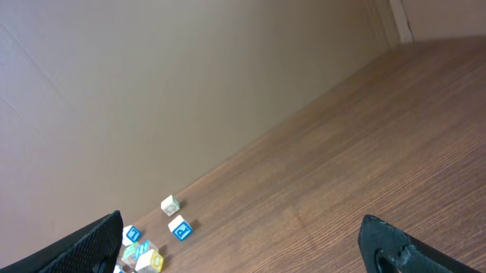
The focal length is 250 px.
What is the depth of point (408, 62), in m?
0.536
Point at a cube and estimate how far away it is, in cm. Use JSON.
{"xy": [179, 227], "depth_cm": 45.1}
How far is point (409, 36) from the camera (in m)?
0.617
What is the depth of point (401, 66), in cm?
53.5
